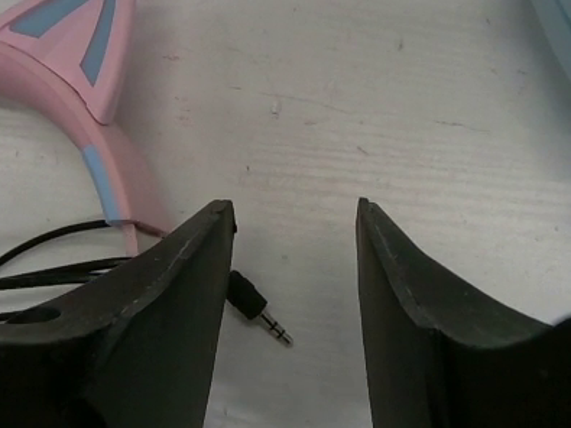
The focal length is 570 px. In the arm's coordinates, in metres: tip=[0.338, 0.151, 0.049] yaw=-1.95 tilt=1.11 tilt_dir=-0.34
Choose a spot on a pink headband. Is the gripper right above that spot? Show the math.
Pink headband: at (51, 54)
Where the gripper would land: (304, 227)
Error right in the image ≈ -0.071 m
Error up in the image ≈ 0.047 m
Image right, in the arm's axes = (cos(yaw), sin(yaw)) = (cos(-1.95), sin(-1.95)) = (-0.370, -0.929)
Image up, in the arm's axes = (-sin(yaw), cos(yaw)) = (0.929, -0.370)
Move = error right × image right + error up × image up = -0.071 × (-0.370, -0.929) + 0.047 × (0.929, -0.370) = (0.070, 0.049) m
New position = tip + move = (0.338, 0.151) + (0.070, 0.049) = (0.408, 0.200) m
Distance to move = √(0.070² + 0.049²) = 0.085 m
Lined up (within 0.02 m)? 0.085 ≥ 0.02, so no
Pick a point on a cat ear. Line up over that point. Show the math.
Cat ear: at (71, 25)
Where the gripper would land: (304, 227)
Error right in the image ≈ -0.067 m
Error up in the image ≈ 0.056 m
Image right, in the arm's axes = (cos(yaw), sin(yaw)) = (cos(-1.95), sin(-1.95)) = (-0.370, -0.929)
Image up, in the arm's axes = (-sin(yaw), cos(yaw)) = (0.929, -0.370)
Move = error right × image right + error up × image up = -0.067 × (-0.370, -0.929) + 0.056 × (0.929, -0.370) = (0.077, 0.042) m
New position = tip + move = (0.338, 0.151) + (0.077, 0.042) = (0.415, 0.193) m
Distance to move = √(0.077² + 0.042²) = 0.088 m
Lined up to begin with (within 0.02 m)? 0.088 ≥ 0.02, so no
